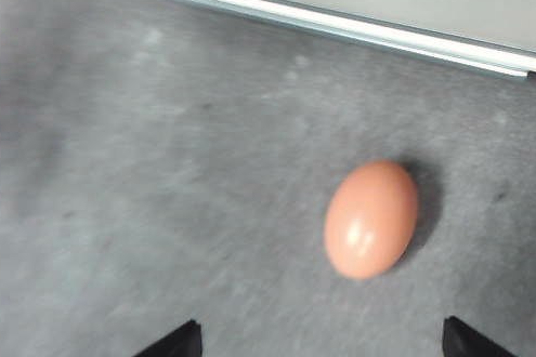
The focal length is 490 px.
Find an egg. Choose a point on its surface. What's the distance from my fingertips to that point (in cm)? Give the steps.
Where the fingertips would meet: at (325, 334), depth ≈ 12.3 cm
Egg: at (374, 205), depth ≈ 22.7 cm
Forward = object depth - fingertip depth = 22.7 - 12.3 = 10.4 cm
Right of the fingertips ≈ 2.4 cm
Down from the fingertips ≈ -3.5 cm
Total distance = sqrt(forward^2 + right^2 + down^2) = sqrt(10.4^2 + 2.4^2 + (-3.5)^2) = 11.2 cm
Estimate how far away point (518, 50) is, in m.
0.22
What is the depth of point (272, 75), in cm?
31.0
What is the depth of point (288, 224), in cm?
28.1
